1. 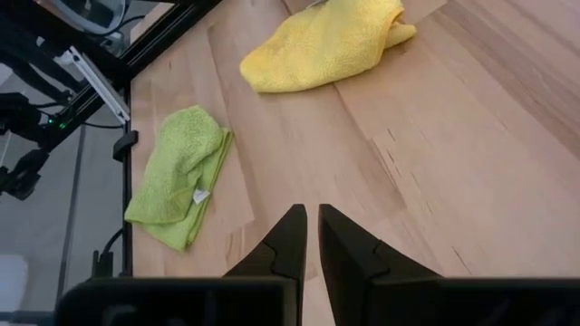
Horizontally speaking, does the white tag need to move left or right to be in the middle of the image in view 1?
right
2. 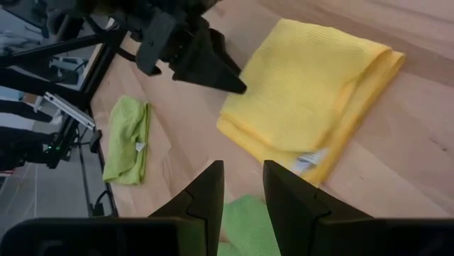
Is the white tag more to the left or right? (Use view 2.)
left
